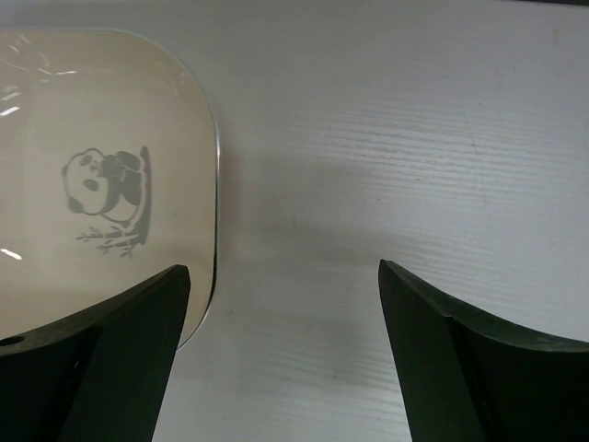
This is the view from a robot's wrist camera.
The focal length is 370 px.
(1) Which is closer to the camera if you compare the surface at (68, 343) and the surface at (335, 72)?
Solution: surface at (68, 343)
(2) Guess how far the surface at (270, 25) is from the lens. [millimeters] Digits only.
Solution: 169
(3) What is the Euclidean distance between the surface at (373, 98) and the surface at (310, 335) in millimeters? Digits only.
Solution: 119
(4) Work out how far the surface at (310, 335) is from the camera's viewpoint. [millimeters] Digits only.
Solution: 184
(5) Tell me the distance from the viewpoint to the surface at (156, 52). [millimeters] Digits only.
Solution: 162
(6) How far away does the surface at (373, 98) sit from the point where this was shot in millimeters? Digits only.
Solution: 168
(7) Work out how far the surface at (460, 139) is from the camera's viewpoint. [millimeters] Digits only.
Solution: 165
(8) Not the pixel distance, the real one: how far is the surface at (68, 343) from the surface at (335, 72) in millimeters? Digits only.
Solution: 149
